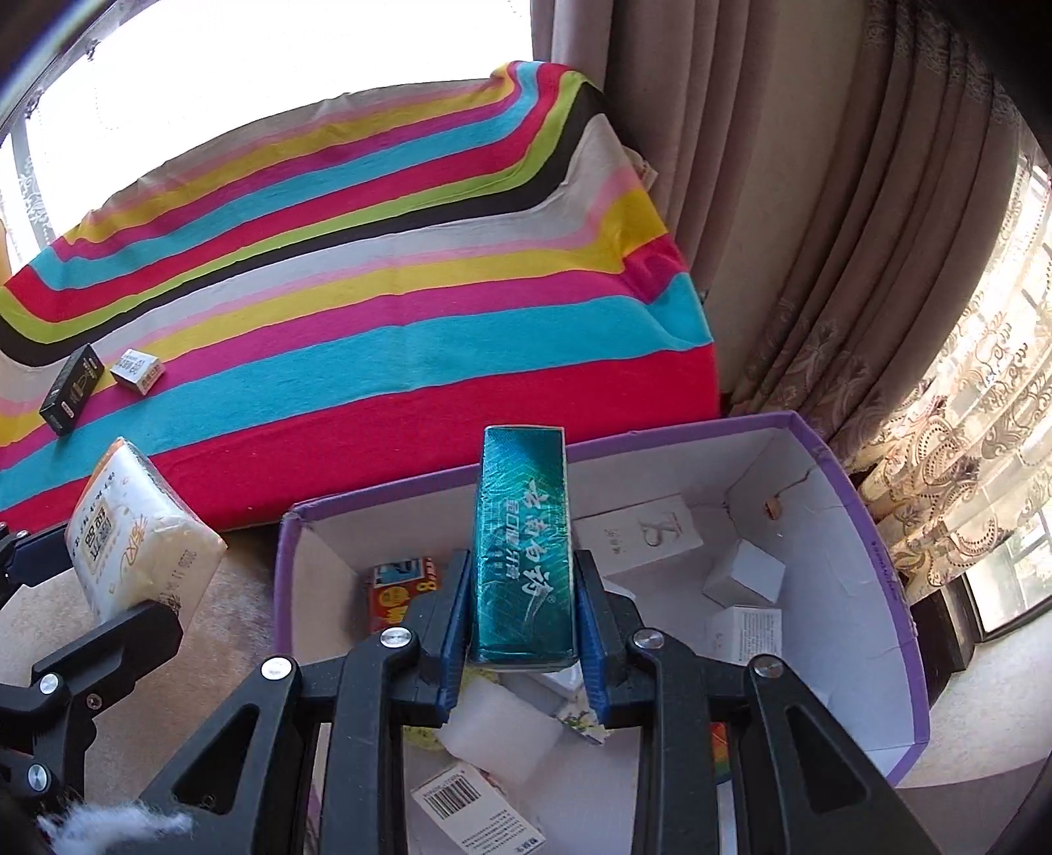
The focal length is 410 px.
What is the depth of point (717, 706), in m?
0.062
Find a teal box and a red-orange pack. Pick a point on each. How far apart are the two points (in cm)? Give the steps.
Teal box: at (523, 546), depth ≈ 10.1 cm
Red-orange pack: at (402, 589), depth ≈ 22.0 cm
Gap in the image plane ≈ 8.8 cm
Depth gap = 22.0 - 10.1 = 11.9 cm
Straight-line distance = sqrt(gap in the image plane^2 + depth gap^2) = sqrt(8.8^2 + 11.9^2) = 14.8 cm
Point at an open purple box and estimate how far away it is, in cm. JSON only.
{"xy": [838, 581], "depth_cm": 19.0}
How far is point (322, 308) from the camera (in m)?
0.269
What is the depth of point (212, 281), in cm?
31.8
